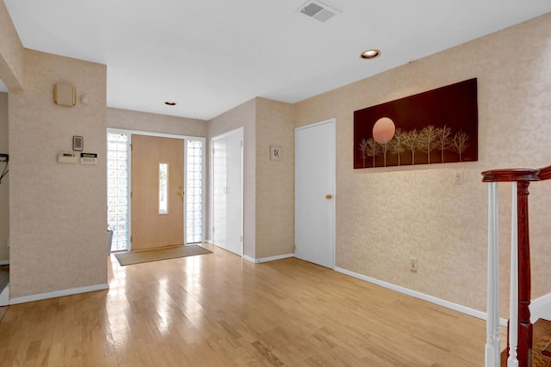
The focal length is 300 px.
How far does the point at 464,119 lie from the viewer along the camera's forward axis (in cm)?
272

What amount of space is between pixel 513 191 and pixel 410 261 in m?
2.03

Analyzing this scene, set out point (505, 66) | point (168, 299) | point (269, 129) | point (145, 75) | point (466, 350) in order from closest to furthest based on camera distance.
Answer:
point (466, 350), point (505, 66), point (168, 299), point (145, 75), point (269, 129)

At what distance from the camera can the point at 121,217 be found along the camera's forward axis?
17.0 ft

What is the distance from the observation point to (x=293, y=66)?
3.33 metres

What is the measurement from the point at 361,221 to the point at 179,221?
3.50 meters

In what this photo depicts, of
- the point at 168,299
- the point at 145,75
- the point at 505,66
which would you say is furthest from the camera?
the point at 145,75

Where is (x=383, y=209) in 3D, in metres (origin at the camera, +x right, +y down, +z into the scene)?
(1.23, 0.30, 3.42)

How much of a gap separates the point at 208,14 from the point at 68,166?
2.12 metres

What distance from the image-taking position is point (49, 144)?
3.01 metres

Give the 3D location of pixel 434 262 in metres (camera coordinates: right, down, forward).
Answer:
(1.55, 0.77, 2.94)

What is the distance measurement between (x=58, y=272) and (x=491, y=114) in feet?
14.2

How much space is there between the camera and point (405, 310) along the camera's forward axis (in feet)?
9.15

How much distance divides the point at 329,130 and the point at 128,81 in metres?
2.67

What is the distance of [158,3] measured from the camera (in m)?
2.18

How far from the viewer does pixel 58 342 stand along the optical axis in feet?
7.22

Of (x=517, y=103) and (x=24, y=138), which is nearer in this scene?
(x=517, y=103)

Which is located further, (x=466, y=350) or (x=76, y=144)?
(x=76, y=144)

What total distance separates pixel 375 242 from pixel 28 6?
3.81m

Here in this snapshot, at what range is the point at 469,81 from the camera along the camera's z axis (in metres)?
2.67

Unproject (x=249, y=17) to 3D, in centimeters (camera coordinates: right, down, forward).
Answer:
(-21, -130, 236)

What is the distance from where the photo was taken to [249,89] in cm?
410
